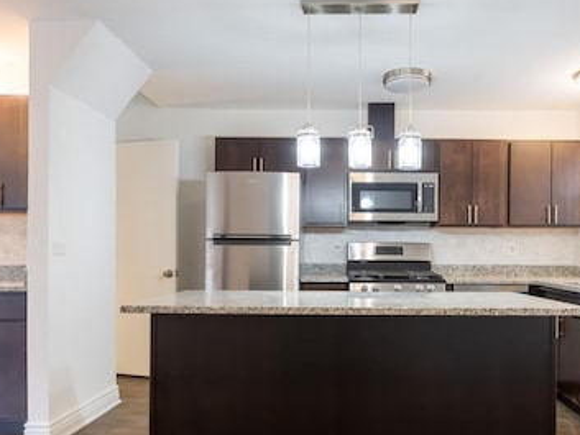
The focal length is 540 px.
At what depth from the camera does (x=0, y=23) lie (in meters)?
3.33

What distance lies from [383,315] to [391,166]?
2.46 metres

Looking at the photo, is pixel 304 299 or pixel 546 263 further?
pixel 546 263

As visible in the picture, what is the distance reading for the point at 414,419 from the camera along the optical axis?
2.28 meters

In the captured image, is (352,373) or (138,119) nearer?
(352,373)

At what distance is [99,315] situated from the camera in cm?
374

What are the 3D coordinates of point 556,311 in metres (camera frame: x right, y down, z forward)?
(1.10, 0.39, 2.11)

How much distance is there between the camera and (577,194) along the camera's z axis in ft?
14.4

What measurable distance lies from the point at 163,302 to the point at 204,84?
2.40m

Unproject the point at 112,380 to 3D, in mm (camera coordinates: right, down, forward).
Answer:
(-1253, 1168, 3933)

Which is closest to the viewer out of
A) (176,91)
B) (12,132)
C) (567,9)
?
(567,9)

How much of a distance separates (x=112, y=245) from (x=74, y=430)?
49.0 inches

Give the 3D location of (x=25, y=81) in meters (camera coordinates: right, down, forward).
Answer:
(-1.79, -0.92, 3.96)

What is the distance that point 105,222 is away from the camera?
152 inches

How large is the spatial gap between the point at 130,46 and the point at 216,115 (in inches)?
60.7

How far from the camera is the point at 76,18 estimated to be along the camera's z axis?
3.23m

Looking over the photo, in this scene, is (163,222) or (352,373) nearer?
(352,373)

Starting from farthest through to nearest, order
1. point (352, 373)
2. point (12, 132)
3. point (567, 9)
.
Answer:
point (12, 132), point (567, 9), point (352, 373)

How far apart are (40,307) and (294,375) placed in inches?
66.2

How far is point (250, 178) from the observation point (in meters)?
4.38

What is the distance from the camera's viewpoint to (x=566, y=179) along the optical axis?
4.41 m

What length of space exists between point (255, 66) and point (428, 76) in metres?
1.20

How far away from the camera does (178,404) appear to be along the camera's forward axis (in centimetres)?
238
